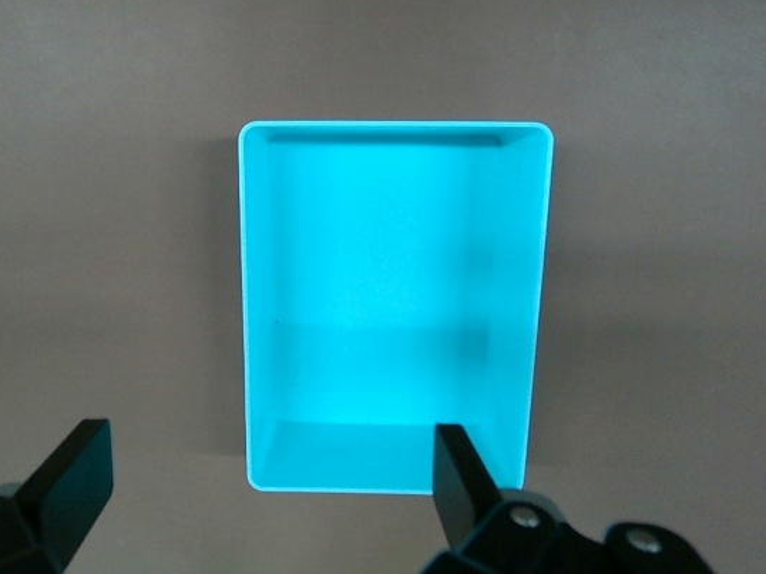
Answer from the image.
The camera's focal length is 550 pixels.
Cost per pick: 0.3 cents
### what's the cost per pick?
The cost per pick is 0.3 cents.

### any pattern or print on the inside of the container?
No, the inside is plain with no print, just some soft shading.

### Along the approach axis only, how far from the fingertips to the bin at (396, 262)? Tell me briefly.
371 millimeters.

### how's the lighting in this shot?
Fairly dim, with soft shadows

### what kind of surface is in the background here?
Plain grey-brown flat surface

